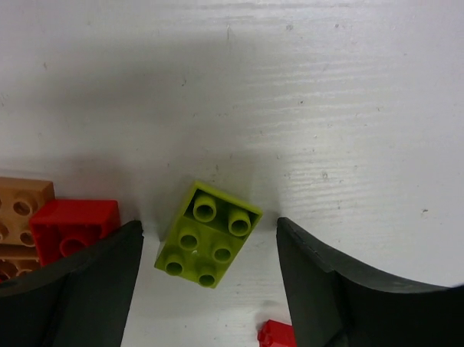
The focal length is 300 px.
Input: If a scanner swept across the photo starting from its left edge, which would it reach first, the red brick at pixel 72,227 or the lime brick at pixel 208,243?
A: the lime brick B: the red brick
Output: B
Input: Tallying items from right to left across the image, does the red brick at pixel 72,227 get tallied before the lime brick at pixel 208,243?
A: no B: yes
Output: A
